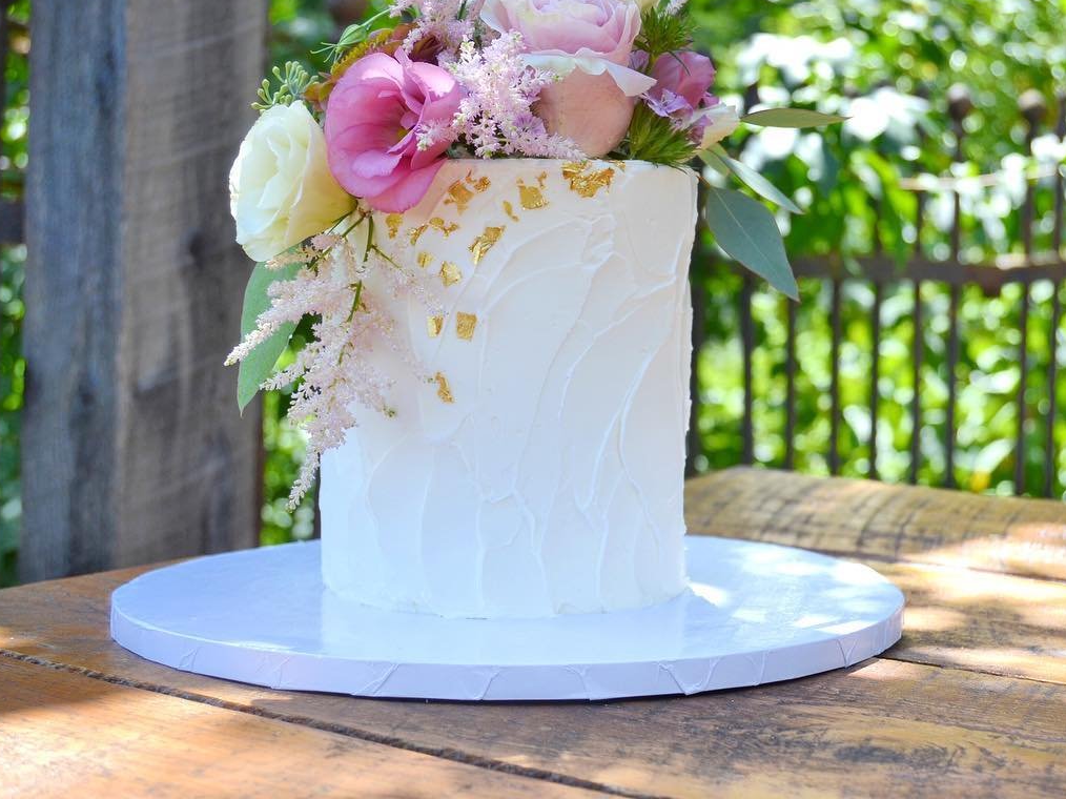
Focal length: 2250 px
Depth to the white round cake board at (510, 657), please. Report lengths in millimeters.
860
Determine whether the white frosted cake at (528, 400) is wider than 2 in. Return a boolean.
True
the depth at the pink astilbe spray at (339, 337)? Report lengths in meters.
0.901
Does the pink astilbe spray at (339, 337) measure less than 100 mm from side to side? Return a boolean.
True
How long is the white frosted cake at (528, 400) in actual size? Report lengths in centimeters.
19.2
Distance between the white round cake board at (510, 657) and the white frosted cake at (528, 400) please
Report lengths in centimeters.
11.0
